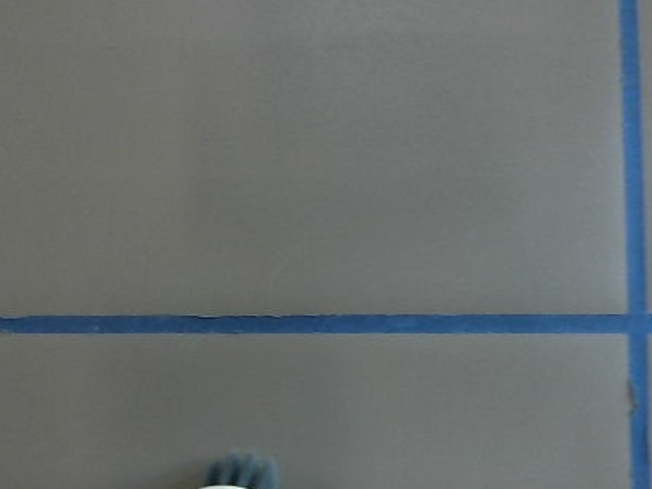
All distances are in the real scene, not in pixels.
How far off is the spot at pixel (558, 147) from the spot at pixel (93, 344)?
approximately 27.4 cm
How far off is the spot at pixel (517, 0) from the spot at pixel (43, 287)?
approximately 30.6 cm
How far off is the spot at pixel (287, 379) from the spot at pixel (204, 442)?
approximately 5.5 cm
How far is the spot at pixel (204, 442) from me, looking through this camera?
approximately 36.0 cm
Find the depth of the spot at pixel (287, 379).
approximately 36.1 cm
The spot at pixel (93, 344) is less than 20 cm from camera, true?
no
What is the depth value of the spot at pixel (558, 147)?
approximately 36.6 cm
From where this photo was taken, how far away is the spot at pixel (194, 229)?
approximately 37.4 cm
